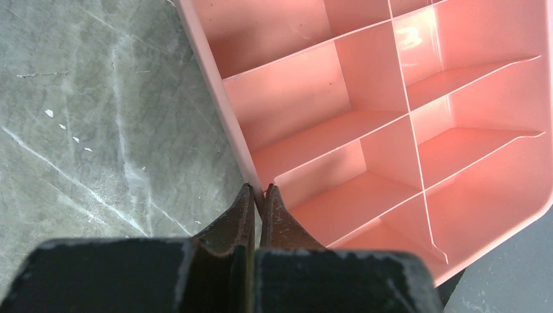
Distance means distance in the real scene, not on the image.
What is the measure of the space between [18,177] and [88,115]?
55 millimetres

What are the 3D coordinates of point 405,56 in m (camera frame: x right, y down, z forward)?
(0.113, -0.089, 0.244)

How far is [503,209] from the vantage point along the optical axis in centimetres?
23.2

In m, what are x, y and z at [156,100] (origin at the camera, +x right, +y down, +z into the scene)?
(-0.081, -0.039, 0.192)

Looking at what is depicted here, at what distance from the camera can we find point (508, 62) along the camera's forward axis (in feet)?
0.691

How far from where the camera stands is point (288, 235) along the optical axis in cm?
8.2

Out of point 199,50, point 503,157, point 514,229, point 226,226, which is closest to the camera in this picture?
point 226,226

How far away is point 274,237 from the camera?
81mm

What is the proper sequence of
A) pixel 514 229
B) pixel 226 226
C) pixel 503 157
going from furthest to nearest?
pixel 503 157 > pixel 514 229 > pixel 226 226

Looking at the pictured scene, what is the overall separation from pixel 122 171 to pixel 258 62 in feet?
0.399

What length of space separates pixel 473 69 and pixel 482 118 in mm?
48

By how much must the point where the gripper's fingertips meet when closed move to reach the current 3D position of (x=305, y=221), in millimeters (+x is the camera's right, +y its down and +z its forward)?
(29, 31, 65)

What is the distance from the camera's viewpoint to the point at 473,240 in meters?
0.216

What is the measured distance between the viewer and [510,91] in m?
0.222

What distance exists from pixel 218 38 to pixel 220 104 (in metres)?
0.086

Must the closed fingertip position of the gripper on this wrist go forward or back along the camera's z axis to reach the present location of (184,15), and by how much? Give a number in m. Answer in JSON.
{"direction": "back", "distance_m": 0.027}

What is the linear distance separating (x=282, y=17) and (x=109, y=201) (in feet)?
0.585

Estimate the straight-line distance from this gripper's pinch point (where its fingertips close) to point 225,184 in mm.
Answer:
79

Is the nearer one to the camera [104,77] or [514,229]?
[104,77]

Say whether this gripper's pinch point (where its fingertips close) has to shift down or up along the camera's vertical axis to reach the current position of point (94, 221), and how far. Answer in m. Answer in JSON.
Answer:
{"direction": "down", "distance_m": 0.026}

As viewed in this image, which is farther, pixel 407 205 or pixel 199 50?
pixel 407 205

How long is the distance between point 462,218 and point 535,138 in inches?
3.26

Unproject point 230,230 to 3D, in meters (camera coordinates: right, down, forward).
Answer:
(-0.014, 0.022, 0.086)

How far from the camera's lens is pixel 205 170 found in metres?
0.213

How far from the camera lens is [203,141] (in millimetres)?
209

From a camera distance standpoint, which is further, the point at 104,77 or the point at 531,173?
the point at 531,173

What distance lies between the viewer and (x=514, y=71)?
0.704 ft
